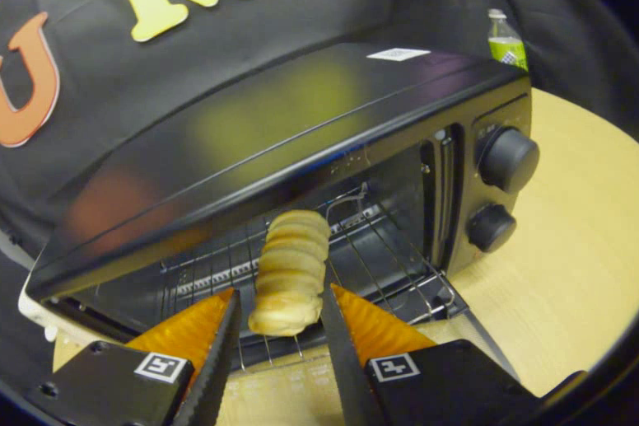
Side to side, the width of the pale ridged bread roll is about 4.2 centimetres.
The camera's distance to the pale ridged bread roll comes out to 14.6 centimetres.
